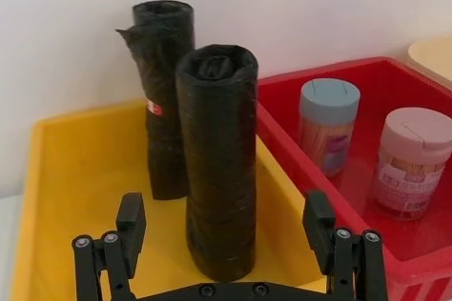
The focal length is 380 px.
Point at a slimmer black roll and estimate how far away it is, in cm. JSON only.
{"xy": [158, 98], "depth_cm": 29.2}
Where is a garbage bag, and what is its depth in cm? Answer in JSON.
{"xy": [218, 165], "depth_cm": 20.5}
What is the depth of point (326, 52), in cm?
38.9
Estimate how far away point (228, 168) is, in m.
0.21
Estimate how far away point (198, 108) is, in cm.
18.2
